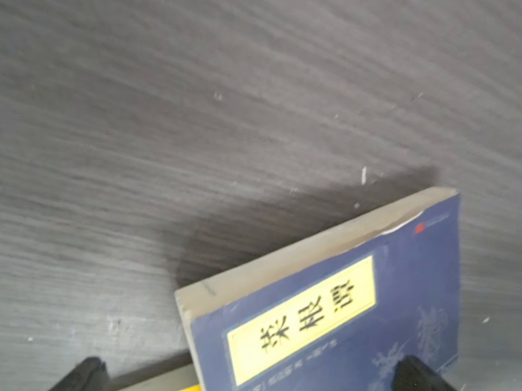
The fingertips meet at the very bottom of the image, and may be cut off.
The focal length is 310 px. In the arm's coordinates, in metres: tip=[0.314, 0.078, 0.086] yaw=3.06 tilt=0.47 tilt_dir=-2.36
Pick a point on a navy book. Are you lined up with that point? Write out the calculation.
Navy book: pixel (321, 318)
Going straight down, the gripper lands at: (216, 317)
Offset right in the picture ≈ 0.060 m
Offset up in the picture ≈ -0.015 m
Picture right, in the arm's axes = (cos(yaw), sin(yaw)) = (cos(3.06), sin(3.06)) = (-0.997, 0.082)
Picture up, in the arm's axes = (-sin(yaw), cos(yaw)) = (-0.082, -0.997)
Move = offset right × picture right + offset up × picture up = 0.060 × (-0.997, 0.082) + (-0.015) × (-0.082, -0.997) = (-0.059, 0.020) m
Target = tip + move = (0.314, 0.078) + (-0.059, 0.020) = (0.255, 0.098) m
Distance to move = √((-0.059)² + 0.020²) = 0.062 m
Lined up (within 0.02 m)? 0.062 ≥ 0.02, so no
